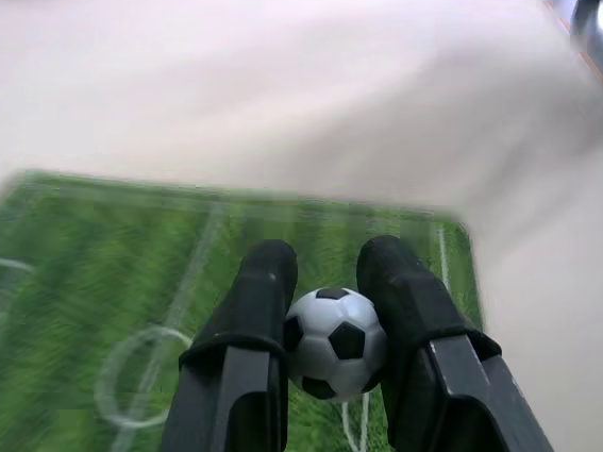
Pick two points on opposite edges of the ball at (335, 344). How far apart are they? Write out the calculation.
Actual size ≈ 2.2 cm
Edges: (335, 288), (335, 401)
Apparent size = 401 - 288 = 113 px
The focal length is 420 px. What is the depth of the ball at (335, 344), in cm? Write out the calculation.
Distance from the camera = focal length * actual size / apparent size = 420 * 2.2 / 113 = 8.2 cm
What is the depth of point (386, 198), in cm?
21.5
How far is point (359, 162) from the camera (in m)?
0.236
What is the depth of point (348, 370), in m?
0.076
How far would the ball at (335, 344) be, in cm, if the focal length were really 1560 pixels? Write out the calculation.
Distance from the camera = focal length * actual size / apparent size = 1560 * 2.2 / 113 = 30.4 cm
